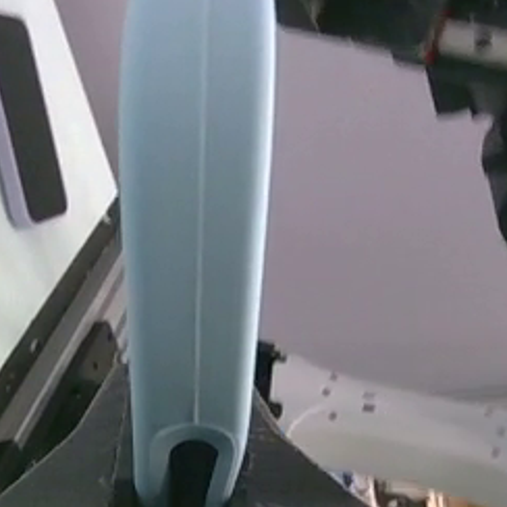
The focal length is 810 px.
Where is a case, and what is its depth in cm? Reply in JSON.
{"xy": [198, 138], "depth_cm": 6.9}
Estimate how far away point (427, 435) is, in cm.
51.8
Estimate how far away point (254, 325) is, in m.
0.081
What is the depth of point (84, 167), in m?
0.689
